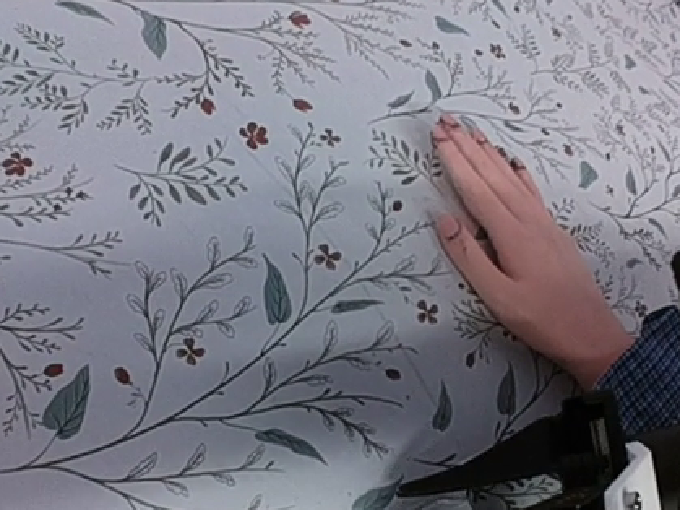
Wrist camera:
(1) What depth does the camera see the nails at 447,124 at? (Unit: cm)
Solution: 33.1 centimeters.
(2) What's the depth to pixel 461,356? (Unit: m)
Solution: I'd estimate 0.294 meters.
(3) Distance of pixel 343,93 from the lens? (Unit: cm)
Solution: 33.6 centimeters, roughly.
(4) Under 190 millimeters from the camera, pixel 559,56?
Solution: no
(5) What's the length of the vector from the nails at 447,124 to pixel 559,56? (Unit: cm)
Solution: About 21.2 centimeters.
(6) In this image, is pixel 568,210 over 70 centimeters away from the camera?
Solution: no
